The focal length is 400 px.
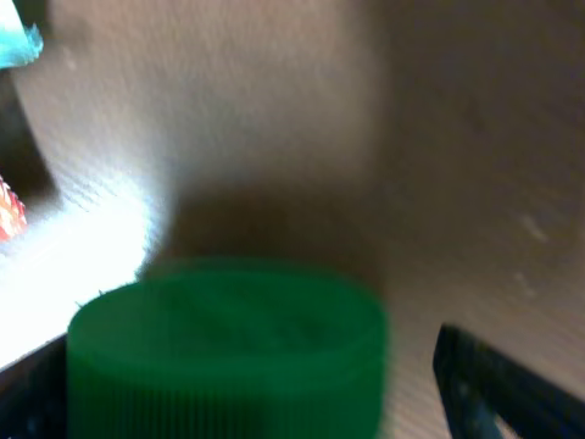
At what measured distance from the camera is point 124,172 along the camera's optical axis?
0.375 ft

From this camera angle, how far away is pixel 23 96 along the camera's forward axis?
0.353 ft

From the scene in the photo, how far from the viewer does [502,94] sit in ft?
0.40

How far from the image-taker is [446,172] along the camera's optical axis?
12.5 centimetres

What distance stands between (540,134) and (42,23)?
15.0cm

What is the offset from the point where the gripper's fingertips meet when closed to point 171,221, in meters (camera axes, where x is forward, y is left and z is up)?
(0.023, 0.028, 0.034)

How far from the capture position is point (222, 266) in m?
0.12

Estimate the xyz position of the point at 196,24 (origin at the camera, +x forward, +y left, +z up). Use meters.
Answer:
(0.110, 0.027, 0.056)

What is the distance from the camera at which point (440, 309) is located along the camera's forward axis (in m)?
0.13

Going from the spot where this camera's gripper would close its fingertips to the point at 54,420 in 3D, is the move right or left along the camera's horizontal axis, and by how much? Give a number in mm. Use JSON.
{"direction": "left", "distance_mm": 45}

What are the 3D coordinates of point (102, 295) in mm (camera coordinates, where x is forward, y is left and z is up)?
(112, 56, -23)

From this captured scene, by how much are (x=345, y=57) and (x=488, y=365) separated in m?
0.09

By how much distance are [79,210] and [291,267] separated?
67 mm

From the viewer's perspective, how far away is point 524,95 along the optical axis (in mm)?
124

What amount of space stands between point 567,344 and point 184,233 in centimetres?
12.9

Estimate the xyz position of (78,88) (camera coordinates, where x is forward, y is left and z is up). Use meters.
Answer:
(0.109, 0.062, 0.038)

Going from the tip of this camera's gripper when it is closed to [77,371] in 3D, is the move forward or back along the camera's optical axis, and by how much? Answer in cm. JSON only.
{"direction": "back", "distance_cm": 2.1}

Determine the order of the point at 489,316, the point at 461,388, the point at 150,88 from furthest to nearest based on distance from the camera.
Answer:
1. the point at 489,316
2. the point at 150,88
3. the point at 461,388

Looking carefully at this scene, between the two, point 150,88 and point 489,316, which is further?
point 489,316

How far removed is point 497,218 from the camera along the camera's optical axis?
5.06 inches

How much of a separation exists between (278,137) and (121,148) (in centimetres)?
4.7

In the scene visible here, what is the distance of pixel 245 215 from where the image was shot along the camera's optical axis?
0.394 feet

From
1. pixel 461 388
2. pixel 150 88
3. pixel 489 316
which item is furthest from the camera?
pixel 489 316

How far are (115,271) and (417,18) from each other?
0.384 feet

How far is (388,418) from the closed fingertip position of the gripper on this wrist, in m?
0.07

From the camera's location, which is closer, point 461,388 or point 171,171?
point 461,388

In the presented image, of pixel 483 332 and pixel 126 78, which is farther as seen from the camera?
pixel 483 332
